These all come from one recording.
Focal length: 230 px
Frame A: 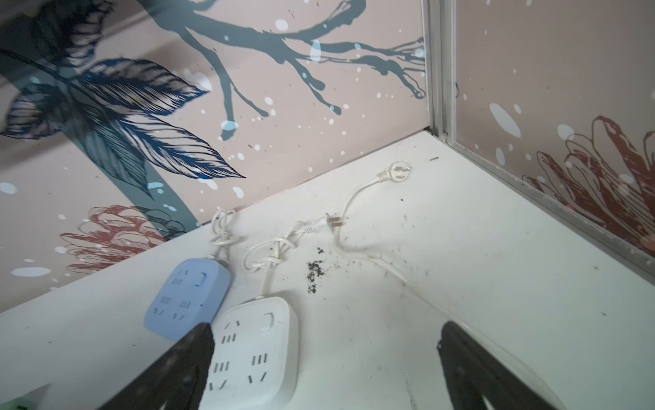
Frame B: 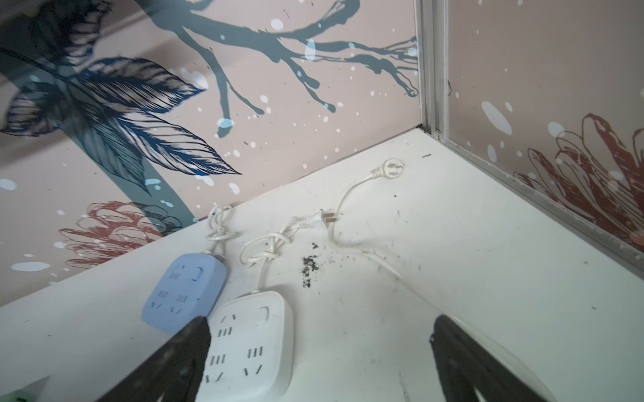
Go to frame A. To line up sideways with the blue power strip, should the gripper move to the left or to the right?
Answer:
left
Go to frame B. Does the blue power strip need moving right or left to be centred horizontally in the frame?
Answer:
right
